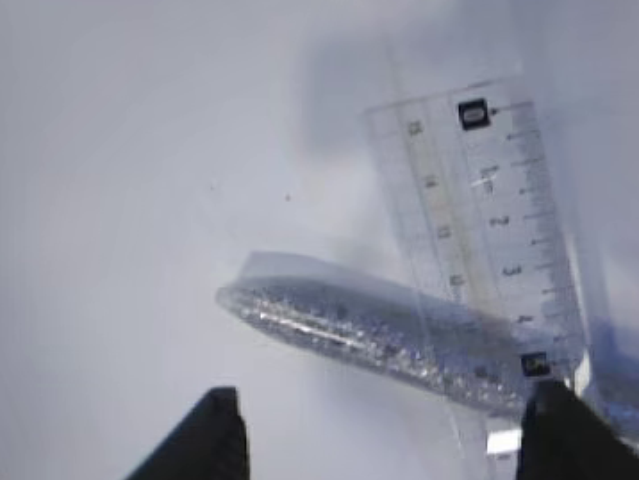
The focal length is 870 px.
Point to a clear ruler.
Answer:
(498, 215)

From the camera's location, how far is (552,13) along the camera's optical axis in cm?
16.6

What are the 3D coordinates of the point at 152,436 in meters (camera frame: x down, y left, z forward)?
(0.046, 0.039, 0.213)

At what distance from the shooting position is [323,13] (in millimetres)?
177

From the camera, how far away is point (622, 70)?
16.5 cm

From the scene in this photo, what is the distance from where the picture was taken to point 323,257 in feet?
0.625

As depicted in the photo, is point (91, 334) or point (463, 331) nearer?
point (463, 331)

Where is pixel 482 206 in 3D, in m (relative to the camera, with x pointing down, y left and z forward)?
(-0.007, -0.032, 0.168)

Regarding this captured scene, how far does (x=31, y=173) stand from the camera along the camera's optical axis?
0.202 meters

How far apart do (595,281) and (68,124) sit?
0.118 meters

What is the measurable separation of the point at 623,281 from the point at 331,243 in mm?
62

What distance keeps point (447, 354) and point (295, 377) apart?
1.48 inches

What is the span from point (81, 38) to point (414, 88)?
0.072 m

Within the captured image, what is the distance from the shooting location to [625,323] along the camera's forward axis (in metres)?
0.177

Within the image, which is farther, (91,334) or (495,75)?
(91,334)

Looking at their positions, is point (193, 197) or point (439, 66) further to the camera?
point (193, 197)

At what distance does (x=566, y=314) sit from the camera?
0.176 metres

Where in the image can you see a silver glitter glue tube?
[400, 334]

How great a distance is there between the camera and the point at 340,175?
18.5cm
